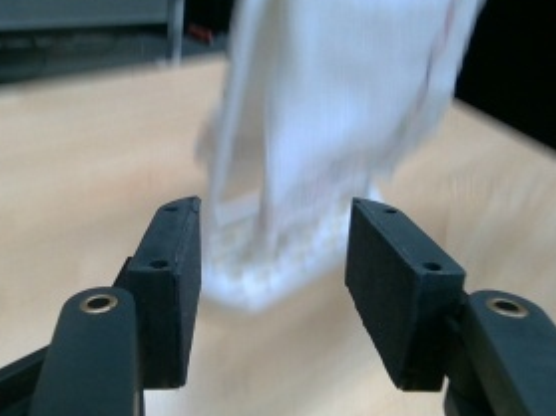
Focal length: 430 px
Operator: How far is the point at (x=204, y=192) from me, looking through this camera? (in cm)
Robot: 34.6
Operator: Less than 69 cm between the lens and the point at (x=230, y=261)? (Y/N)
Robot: Y
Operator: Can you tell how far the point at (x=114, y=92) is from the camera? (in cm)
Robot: 43.3
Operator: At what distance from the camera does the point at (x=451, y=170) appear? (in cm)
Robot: 45.5
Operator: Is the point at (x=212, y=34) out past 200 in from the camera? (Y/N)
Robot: N
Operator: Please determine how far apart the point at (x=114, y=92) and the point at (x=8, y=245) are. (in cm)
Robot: 22.3
